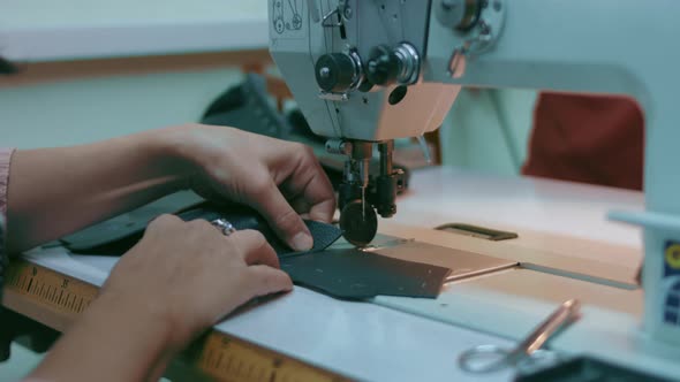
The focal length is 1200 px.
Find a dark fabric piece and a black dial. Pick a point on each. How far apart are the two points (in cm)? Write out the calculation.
Dark fabric piece: pixel (205, 211), depth ≈ 102.2 cm
Black dial: pixel (335, 73), depth ≈ 90.9 cm
Difference in the image plane ≈ 15.5 cm
Depth difference = 102.2 - 90.9 = 11.3 cm
Straight-line distance = √(difference in the image plane² + depth difference²) = √(15.5² + 11.3²) = 19.2 cm
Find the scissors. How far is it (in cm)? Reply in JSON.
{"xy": [524, 348], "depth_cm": 77.2}
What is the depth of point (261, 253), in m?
0.907
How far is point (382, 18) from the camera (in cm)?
89.9
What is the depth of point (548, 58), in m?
0.816
